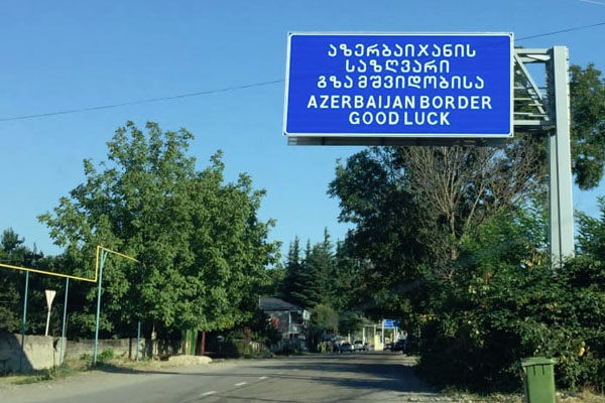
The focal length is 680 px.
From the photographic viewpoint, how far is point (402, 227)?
36.1 m

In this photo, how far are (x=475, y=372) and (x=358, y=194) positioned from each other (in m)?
20.2

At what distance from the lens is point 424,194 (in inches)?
1332

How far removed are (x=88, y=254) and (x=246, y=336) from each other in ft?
74.0

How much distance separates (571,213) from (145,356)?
26.7m

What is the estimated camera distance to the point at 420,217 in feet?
113

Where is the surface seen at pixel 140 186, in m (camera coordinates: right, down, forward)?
(-8.94, -0.81, 37.56)

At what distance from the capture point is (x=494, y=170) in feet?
107

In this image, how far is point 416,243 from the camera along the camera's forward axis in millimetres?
36250

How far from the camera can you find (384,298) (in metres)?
37.9

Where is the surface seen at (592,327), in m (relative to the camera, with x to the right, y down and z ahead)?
(6.80, 2.97, 15.95)

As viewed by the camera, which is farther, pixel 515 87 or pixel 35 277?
pixel 35 277

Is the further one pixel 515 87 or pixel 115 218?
pixel 115 218

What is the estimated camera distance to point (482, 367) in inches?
705

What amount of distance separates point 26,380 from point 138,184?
1788 centimetres

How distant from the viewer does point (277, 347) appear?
2781 inches

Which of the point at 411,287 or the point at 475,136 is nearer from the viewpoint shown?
the point at 475,136

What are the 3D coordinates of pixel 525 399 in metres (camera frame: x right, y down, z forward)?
(4.38, 3.89, 13.34)

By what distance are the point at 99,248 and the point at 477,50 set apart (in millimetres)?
18335

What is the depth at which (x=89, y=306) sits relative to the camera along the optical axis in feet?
126

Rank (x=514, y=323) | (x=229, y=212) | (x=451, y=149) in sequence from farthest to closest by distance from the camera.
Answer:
(x=229, y=212), (x=451, y=149), (x=514, y=323)

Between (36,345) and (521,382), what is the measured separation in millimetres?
20684

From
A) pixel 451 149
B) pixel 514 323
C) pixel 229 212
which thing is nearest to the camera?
pixel 514 323
